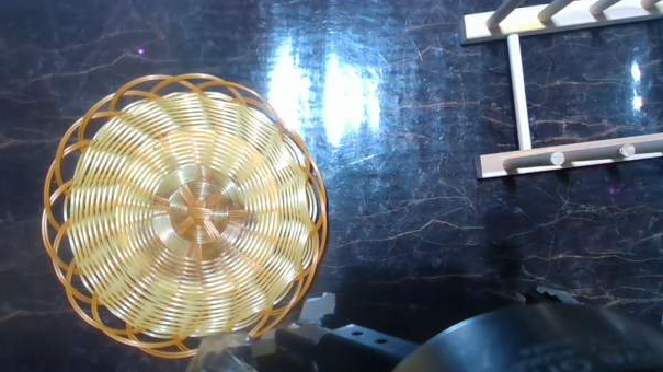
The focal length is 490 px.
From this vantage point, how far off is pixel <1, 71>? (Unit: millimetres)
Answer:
Around 430 mm.
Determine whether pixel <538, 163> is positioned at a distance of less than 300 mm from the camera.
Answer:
No.
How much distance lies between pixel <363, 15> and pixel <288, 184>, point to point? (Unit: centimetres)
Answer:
Close to 15.6 cm.
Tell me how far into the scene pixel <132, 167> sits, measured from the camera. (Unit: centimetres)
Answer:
Looks like 41.3 cm.
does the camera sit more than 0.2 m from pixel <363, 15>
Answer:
Yes.
